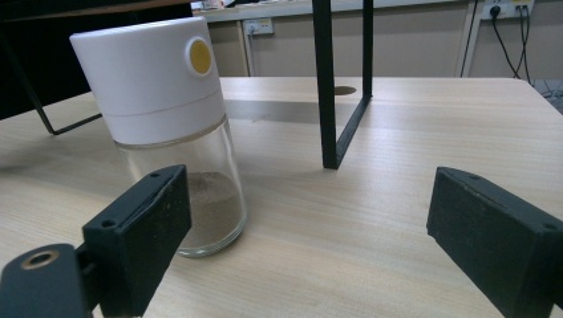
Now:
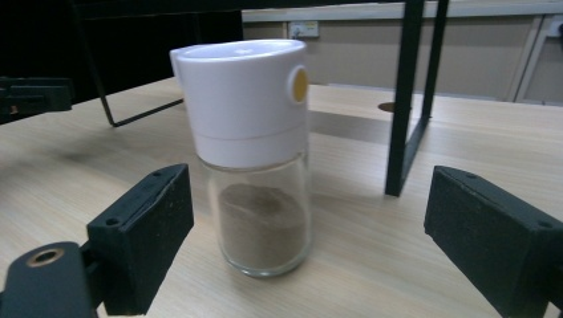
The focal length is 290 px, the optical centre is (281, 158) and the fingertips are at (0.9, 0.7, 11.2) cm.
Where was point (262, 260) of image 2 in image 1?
[195, 238]
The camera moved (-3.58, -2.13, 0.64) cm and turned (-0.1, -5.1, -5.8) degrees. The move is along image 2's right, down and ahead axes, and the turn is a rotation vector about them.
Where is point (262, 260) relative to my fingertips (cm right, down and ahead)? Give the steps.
Match in image 1: (195, 238)
Lens distortion: small
With the camera's turn undone = (195, 238) rotated by (0.1, 5.1, 5.8) degrees = (215, 228)
Shift in x = 215 − 262 = -47 px
Pixels from centre = 215 − 281 = -66 px
Depth = (focal length × move right − pixels from centre × move ahead) / shift = (290 × (-3.58) − (-66) × 0.64) / (-47) = (-1038.2 − (-42.24)) / (-47) = -995.96 / (-47) = 21.2 cm
Right of the camera = (x − centre x) × depth / focal length = (262 − 281) × 21.2 / 290 = -1.4 cm
Down from the camera = (y − centre y) × depth / focal length = (260 − 158) × 21.2 / 290 = 7.5 cm
From the fingertips = (right, down, depth) − fingertips = (-1.4, 7.5, 21.2) − (0.9, 0.7, 11.2) = (-2.3, 6.8, 10.0) cm
Would closing now pinch that exact spot? no
